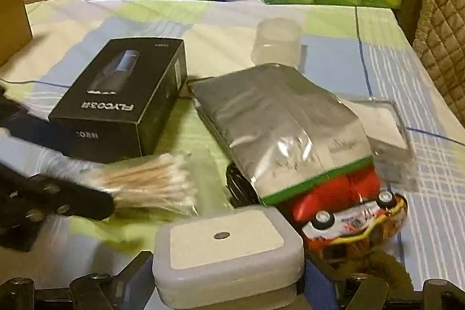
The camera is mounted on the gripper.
Question: Locate the toy car located at (x=366, y=224) first; is the white lid located at (x=243, y=252) on its left or right side in the image?
Answer: left

Question: If the toy car located at (x=366, y=224) were pushed to the white lid located at (x=243, y=252), would it move closer to the viewer or farther from the viewer?
Answer: closer

Question: Based on the photo, is the white lid located at (x=243, y=252) narrow enough to grip with fingers that open to 30 mm? Reply YES or NO.
Answer: NO

